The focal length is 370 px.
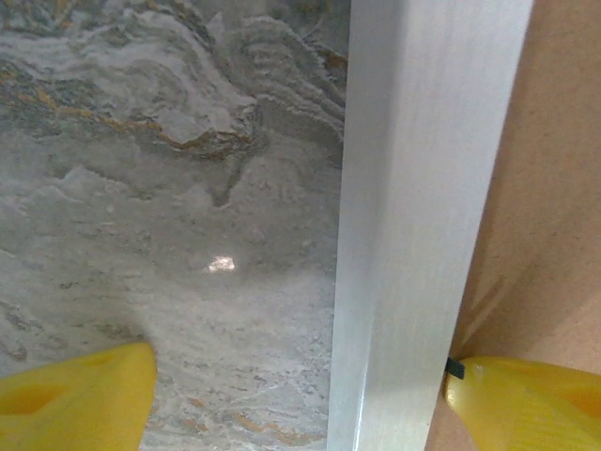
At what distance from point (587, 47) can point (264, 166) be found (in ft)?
0.236

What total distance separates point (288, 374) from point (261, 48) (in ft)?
0.277

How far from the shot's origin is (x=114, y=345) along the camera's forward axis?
9.2 centimetres

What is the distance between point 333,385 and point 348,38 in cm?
8.7

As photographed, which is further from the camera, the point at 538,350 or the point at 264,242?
the point at 538,350

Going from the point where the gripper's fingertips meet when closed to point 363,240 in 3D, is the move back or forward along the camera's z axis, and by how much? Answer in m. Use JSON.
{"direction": "back", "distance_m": 0.025}

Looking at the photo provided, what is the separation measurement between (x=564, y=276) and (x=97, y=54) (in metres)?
0.126

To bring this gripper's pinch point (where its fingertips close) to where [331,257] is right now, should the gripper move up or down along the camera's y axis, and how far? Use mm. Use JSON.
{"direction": "up", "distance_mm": 27}

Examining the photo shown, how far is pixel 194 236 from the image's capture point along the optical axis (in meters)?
0.082

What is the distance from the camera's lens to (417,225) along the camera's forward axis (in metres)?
0.060

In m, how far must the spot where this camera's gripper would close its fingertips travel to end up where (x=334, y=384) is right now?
0.016

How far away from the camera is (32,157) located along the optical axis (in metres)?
0.069

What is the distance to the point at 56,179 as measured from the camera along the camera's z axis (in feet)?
0.236

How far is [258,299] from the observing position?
9.2 cm

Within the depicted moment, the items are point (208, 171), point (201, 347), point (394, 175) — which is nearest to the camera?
point (394, 175)

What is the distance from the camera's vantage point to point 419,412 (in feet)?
0.273

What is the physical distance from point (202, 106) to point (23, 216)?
43 millimetres

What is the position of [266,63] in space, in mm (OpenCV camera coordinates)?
(-7, -30, 69)

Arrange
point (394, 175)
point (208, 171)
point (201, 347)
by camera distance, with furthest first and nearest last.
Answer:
point (201, 347) > point (208, 171) > point (394, 175)

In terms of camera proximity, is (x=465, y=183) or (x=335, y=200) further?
(x=335, y=200)

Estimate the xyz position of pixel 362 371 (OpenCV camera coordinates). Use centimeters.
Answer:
(1.2, 3.0, 7.7)

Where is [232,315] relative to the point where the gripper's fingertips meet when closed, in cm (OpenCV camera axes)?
(-2.0, -1.2, 0.0)

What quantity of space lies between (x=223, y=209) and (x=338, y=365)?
5.1 cm

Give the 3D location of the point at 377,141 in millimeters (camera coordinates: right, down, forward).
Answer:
(11, -13, 58)

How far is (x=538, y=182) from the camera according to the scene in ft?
0.292

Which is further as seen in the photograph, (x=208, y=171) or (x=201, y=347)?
(x=201, y=347)

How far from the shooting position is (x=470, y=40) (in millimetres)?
49
